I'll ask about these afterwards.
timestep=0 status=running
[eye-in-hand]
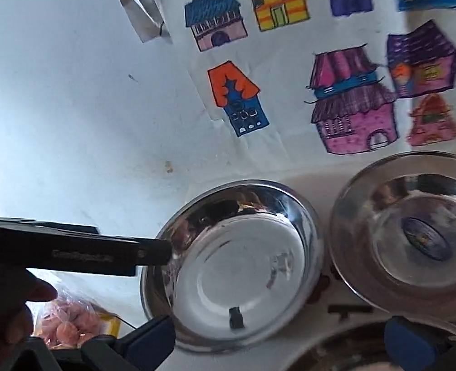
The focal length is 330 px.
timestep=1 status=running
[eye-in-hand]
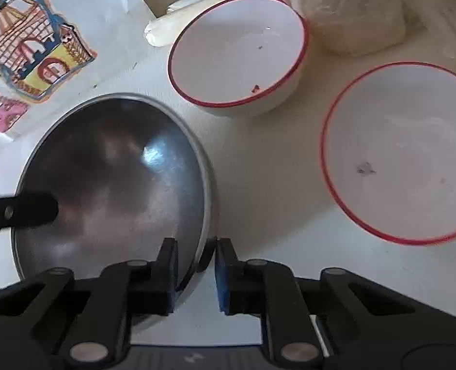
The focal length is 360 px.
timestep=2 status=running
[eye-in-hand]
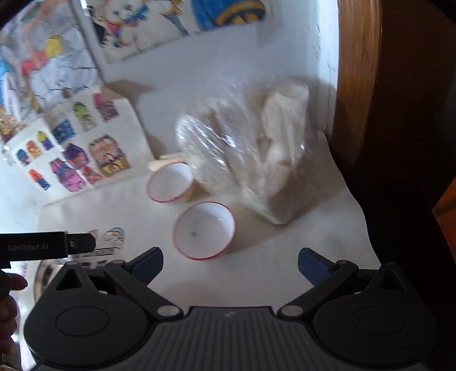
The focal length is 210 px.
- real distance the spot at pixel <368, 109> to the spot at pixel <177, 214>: 35.0 cm
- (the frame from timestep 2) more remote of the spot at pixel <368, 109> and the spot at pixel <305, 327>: the spot at pixel <368, 109>
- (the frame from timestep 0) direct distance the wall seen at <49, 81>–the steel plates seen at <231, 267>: 29.3 cm
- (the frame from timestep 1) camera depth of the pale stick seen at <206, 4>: 24.3 cm
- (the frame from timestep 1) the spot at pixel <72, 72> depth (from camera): 27.4 cm
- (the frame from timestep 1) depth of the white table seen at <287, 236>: 18.8 cm
